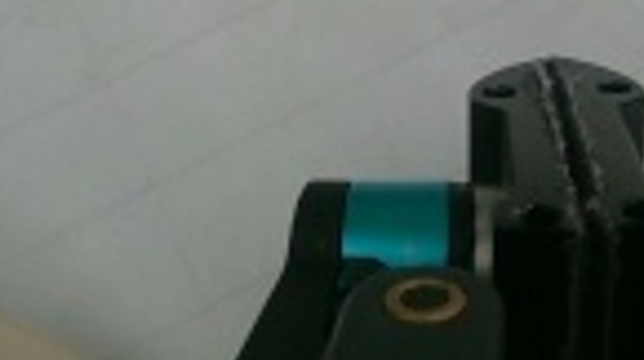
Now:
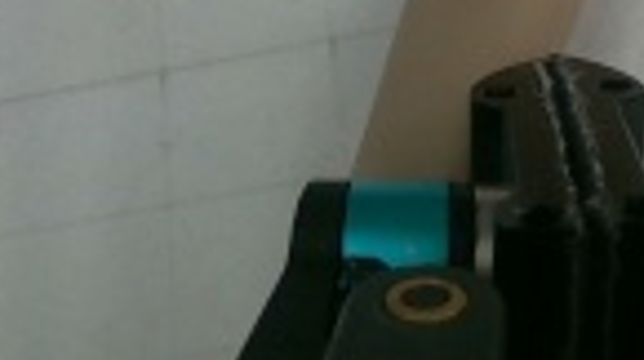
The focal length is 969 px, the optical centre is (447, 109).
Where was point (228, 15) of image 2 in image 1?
out of view
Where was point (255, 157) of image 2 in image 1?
out of view
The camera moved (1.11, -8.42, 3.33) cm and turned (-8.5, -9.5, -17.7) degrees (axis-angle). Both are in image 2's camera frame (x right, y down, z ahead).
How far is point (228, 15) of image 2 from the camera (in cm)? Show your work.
Same point in image 1: out of view, so can't triangulate
Depth by eye ≈ 13.3 cm
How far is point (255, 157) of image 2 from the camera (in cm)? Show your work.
Same point in image 1: out of view, so can't triangulate
Depth by eye ≈ 12.5 cm
